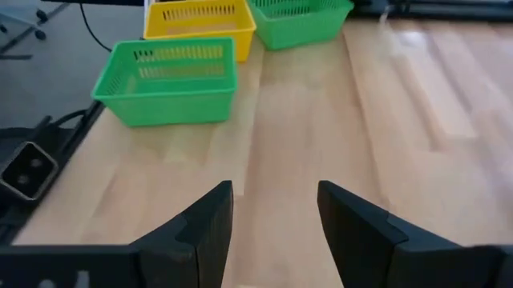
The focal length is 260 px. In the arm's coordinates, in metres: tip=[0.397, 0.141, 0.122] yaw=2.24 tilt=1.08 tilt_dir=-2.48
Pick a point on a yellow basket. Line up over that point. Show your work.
Yellow basket: pixel (220, 18)
Where the gripper would land: (267, 278)
Error right in the image: about -0.069 m
Error up in the image: about 0.400 m
Image right, in the arm's axes = (cos(yaw), sin(yaw)) = (cos(2.24), sin(2.24)) = (-0.620, 0.784)
Image up, in the arm's axes = (-sin(yaw), cos(yaw)) = (-0.784, -0.620)
Move = error right * image right + error up * image up = -0.069 * (-0.620, 0.784) + 0.400 * (-0.784, -0.620) = (-0.271, -0.302) m
New position = tip + move = (0.397, 0.141) + (-0.271, -0.302) = (0.126, -0.161) m
Distance to move = sqrt((-0.271)^2 + (-0.302)^2) = 0.406 m
Lined up before moving (within 0.02 m)? 0.406 >= 0.02, so no
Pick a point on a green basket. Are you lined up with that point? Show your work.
Green basket: pixel (166, 84)
Where the gripper would land: (267, 278)
Error right in the image: about -0.133 m
Error up in the image: about 0.246 m
Image right, in the arm's axes = (cos(yaw), sin(yaw)) = (cos(2.24), sin(2.24)) = (-0.620, 0.784)
Image up, in the arm's axes = (-sin(yaw), cos(yaw)) = (-0.784, -0.620)
Move = error right * image right + error up * image up = -0.133 * (-0.620, 0.784) + 0.246 * (-0.784, -0.620) = (-0.110, -0.257) m
New position = tip + move = (0.397, 0.141) + (-0.110, -0.257) = (0.287, -0.116) m
Distance to move = sqrt((-0.110)^2 + (-0.257)^2) = 0.280 m
Lined up (within 0.02 m)? 0.280 >= 0.02, so no
